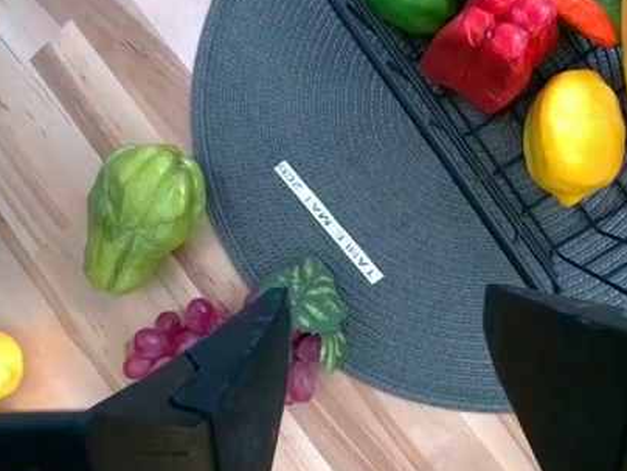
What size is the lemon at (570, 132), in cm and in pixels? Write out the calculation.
Real size ≈ 6.0 cm
Edge pixels: (544, 87), (603, 186)
Apparent size = √((603 - 544)² + (186 - 87)²) = 115 px
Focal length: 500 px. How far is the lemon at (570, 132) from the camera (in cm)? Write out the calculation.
Depth = focal length × real size / apparent size = 500 × 6.0 / 115 = 26.1 cm
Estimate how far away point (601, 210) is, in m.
0.298
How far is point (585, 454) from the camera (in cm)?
7.0
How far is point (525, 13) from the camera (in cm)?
23.7
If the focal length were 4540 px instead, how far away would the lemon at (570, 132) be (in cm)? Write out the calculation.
Depth = focal length × real size / apparent size = 4540 × 6.0 / 115 = 236.9 cm
